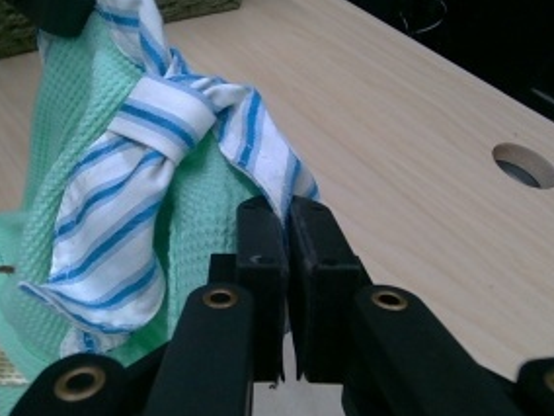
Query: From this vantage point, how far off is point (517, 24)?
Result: 1401 mm
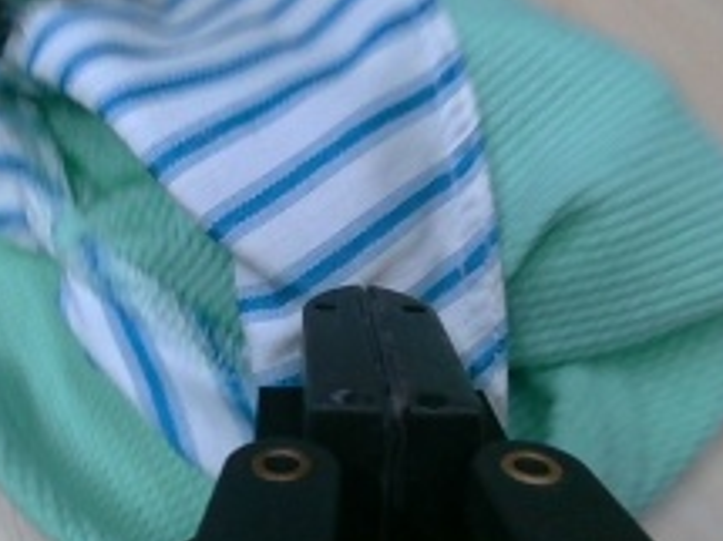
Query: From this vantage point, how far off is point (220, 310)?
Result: 117 mm
